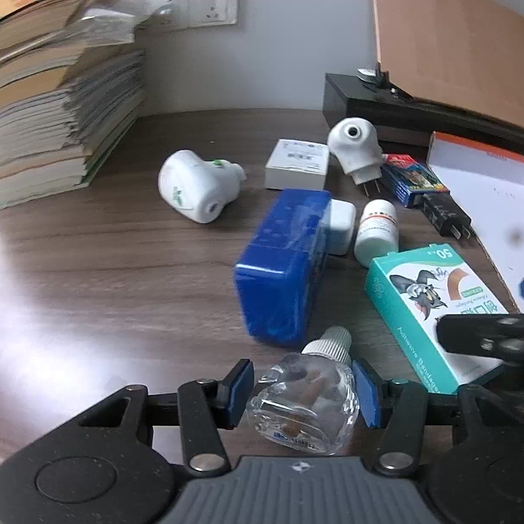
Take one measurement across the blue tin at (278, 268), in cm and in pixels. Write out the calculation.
Physical span ~ 9.9 cm
Edges: (260, 342), (298, 189)
Span in pixels = sqrt((298 - 260)**2 + (342 - 189)**2) = 158 px
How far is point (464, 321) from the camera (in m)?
0.135
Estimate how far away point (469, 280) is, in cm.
19.2
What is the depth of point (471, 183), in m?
0.363
